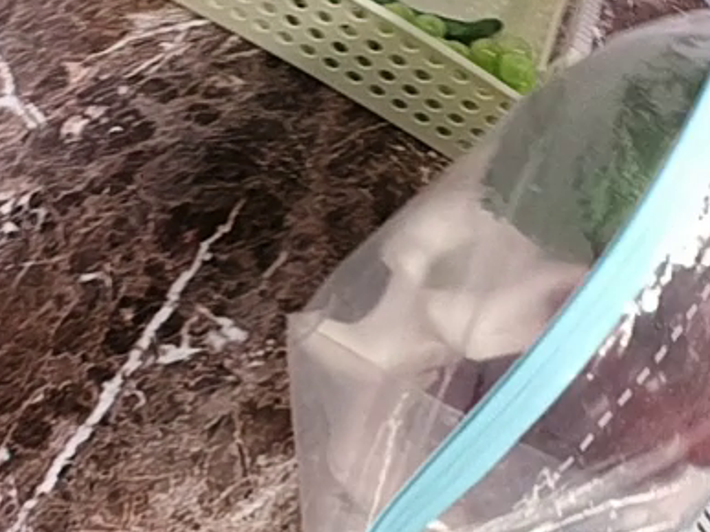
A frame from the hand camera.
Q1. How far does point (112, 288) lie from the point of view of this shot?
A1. about 28.3 cm

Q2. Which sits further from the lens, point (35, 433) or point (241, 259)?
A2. point (241, 259)

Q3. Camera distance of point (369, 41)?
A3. about 30.9 cm

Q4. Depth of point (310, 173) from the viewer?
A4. about 33.8 cm

